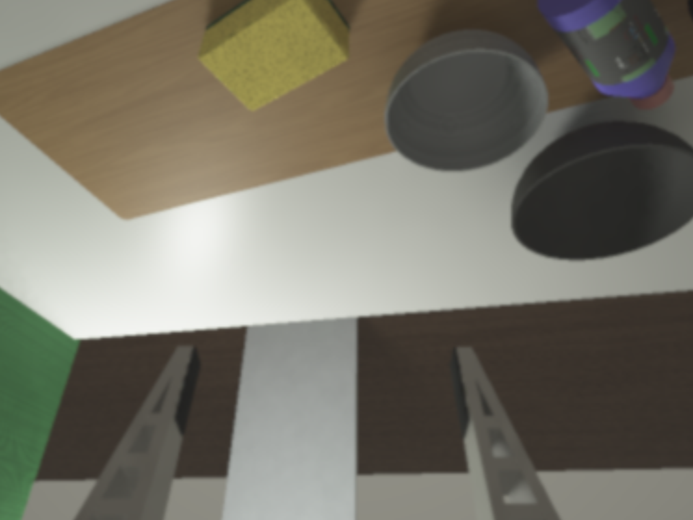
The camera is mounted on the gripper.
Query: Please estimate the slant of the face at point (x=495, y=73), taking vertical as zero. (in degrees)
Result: 89°
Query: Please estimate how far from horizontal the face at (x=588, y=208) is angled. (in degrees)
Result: 47°
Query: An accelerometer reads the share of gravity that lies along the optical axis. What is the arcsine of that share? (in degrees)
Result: 33°
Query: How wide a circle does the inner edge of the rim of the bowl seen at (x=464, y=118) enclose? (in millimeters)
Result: 117 mm
